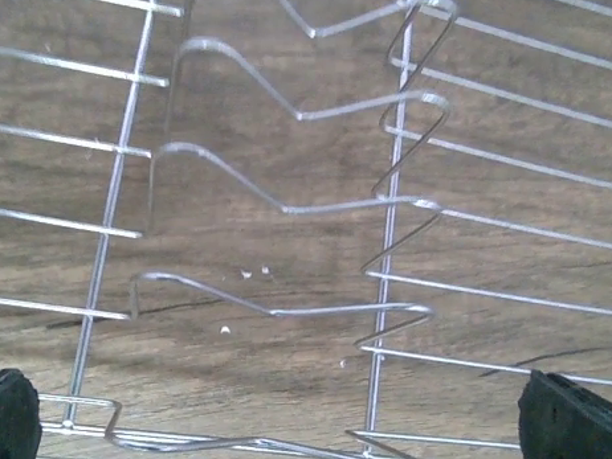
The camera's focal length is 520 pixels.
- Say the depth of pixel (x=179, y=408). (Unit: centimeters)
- 20.6cm
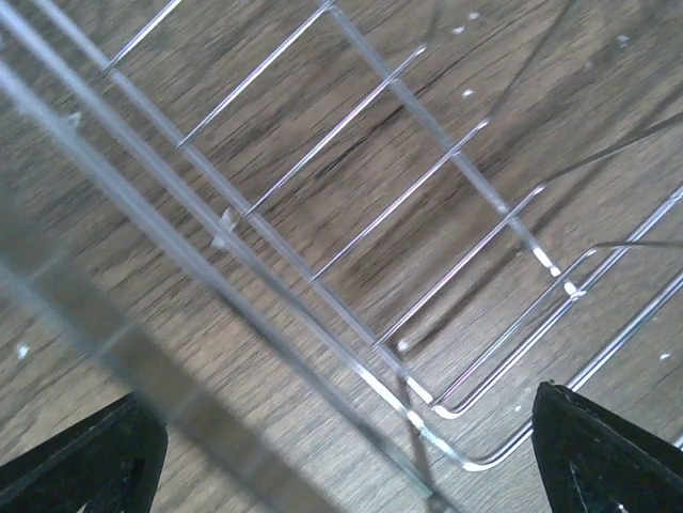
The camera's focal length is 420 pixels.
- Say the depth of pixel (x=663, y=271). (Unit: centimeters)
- 18.1cm
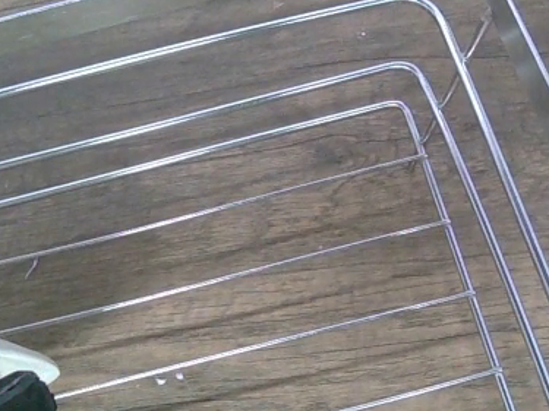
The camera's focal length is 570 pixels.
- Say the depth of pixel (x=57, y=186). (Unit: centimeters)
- 28.3cm
